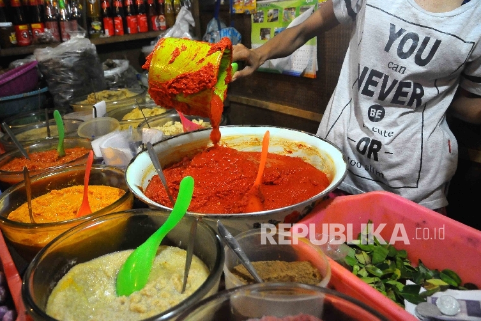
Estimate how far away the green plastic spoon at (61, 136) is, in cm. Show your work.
Edge pixels: (58, 110), (62, 156)
Real size across the line of sight ≈ 22.4 cm
Size in pixels = sqrt((62 - 58)^2 + (156 - 110)^2) = 46 px
Focal length ≈ 340 px
Depth = focal length * real size / size in pixels = 340 * 22.4 / 46 = 165.6 cm
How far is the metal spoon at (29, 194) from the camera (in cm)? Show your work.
Edge pixels: (25, 166), (33, 223)
Real size across the line of sight ≈ 18.4 cm
Size in pixels = sqrt((33 - 25)^2 + (223 - 166)^2) = 58 px
Depth = focal length * real size / size in pixels = 340 * 18.4 / 58 = 107.9 cm
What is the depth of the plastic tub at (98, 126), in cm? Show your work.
Edge pixels: (78, 135), (117, 120)
Real size across the line of sight ≈ 23.5 cm
Size in pixels = sqrt((117 - 78)^2 + (135 - 120)^2) = 42 px
Depth = focal length * real size / size in pixels = 340 * 23.5 / 42 = 190.2 cm
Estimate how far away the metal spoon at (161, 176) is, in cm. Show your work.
Edge pixels: (147, 142), (174, 204)
Real size across the line of sight ≈ 21.4 cm
Size in pixels = sqrt((174 - 147)^2 + (204 - 142)^2) = 68 px
Depth = focal length * real size / size in pixels = 340 * 21.4 / 68 = 107.0 cm
